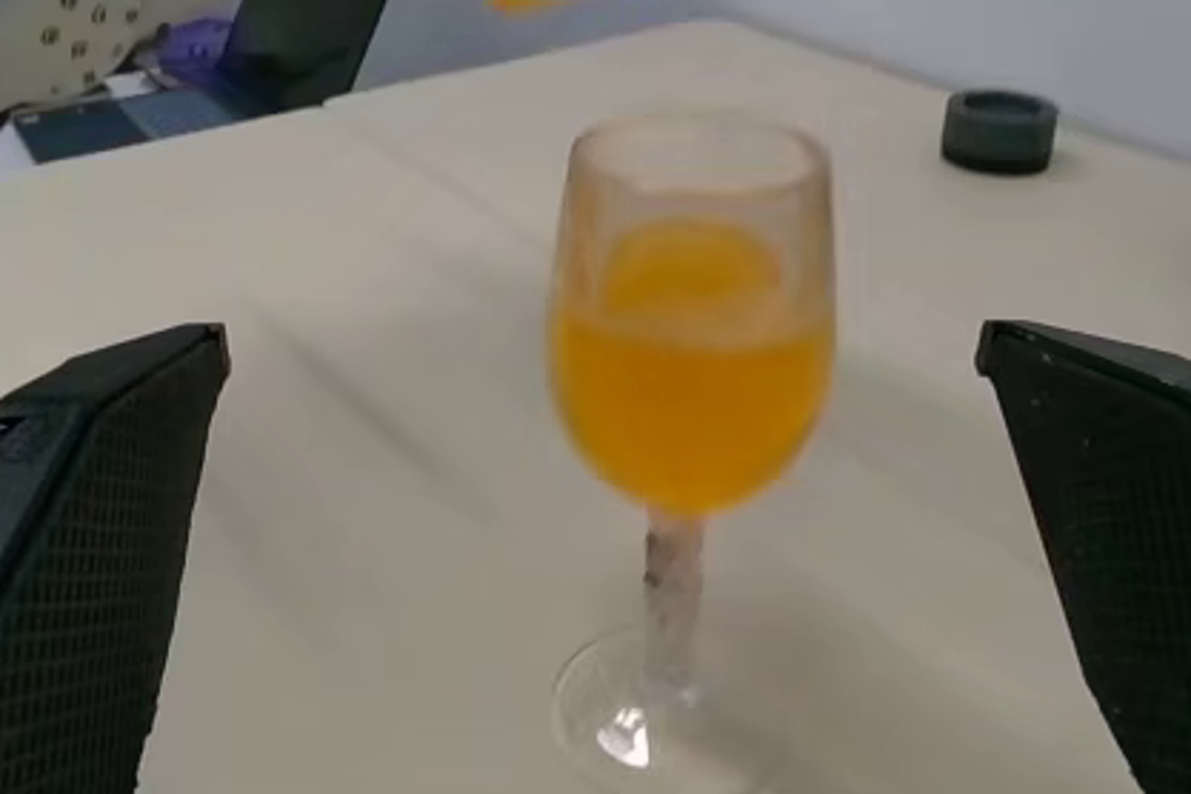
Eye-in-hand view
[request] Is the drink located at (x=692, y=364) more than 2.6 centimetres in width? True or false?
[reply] True.
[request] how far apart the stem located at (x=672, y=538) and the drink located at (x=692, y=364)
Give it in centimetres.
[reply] ~5.9 centimetres.
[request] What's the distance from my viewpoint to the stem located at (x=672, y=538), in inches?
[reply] ~10.5 inches.
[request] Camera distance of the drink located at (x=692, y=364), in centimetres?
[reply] ~22.8 centimetres.
